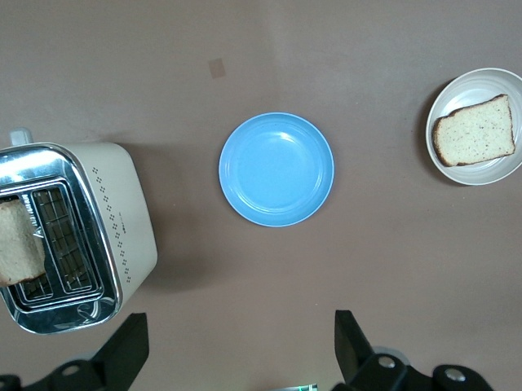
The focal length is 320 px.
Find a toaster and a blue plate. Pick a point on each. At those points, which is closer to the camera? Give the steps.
Toaster: pixel (80, 193), depth ≈ 38.7 cm
Blue plate: pixel (276, 162), depth ≈ 56.0 cm
Compare the depths: 38.7 < 56.0
Closer: toaster
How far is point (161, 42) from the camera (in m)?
0.52
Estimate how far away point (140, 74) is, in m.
0.53
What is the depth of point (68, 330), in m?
0.42
